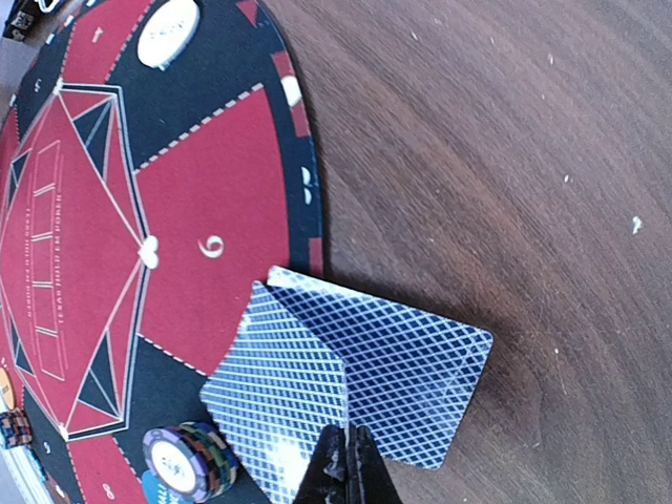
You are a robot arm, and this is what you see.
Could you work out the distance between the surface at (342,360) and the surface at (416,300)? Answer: 0.035 meters
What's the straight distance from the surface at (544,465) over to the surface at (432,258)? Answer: 0.094 meters
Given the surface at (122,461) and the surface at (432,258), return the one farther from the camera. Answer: The surface at (122,461)
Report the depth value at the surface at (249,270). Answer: 0.143 meters
